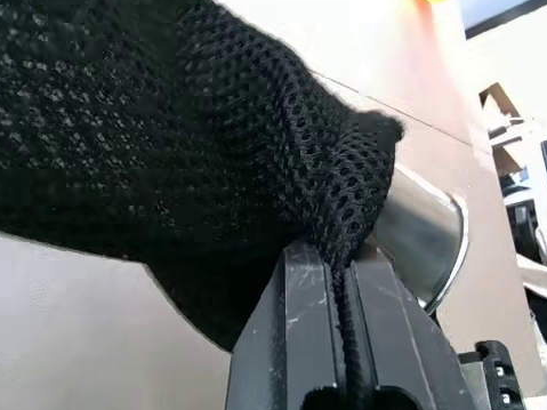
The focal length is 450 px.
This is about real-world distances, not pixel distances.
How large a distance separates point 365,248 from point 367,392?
2.8 centimetres

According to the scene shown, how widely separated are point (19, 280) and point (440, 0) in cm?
62.0

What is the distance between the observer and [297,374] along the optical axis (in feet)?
0.194

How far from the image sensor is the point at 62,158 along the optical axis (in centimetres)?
7.6

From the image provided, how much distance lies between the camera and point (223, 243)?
0.318ft

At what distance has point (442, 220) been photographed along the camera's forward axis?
11.6cm

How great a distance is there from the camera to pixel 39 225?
76mm

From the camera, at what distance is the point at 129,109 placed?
3.36 inches

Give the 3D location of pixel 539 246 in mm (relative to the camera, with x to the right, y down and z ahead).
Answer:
(608, 94, 1001)

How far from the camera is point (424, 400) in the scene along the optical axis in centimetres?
5.7

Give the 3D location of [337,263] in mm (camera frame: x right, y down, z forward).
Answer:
(11, 10, 76)

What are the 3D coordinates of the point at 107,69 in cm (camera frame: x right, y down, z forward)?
(-3.0, -2.5, 8.3)

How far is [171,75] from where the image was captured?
9.9 centimetres

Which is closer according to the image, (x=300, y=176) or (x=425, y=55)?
(x=300, y=176)

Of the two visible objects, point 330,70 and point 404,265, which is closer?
point 404,265

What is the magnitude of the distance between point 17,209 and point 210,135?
0.134ft

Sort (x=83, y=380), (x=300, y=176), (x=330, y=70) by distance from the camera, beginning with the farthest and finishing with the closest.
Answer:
(x=330, y=70) > (x=83, y=380) > (x=300, y=176)

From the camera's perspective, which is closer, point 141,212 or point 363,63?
point 141,212

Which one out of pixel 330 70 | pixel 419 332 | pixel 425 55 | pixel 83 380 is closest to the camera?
pixel 419 332

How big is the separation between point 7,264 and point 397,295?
5.54 inches

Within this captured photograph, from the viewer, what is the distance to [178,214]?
3.53 inches

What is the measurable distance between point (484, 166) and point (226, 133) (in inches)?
23.93
